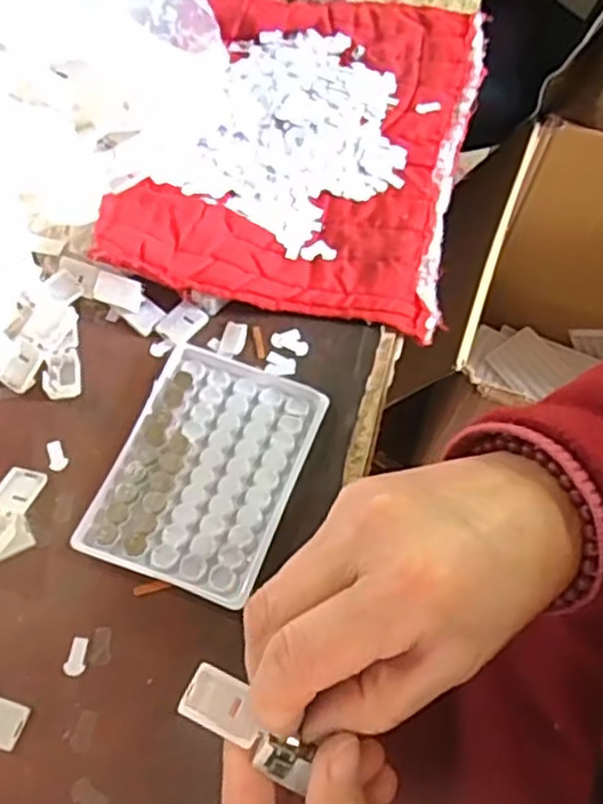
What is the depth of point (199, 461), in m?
0.40
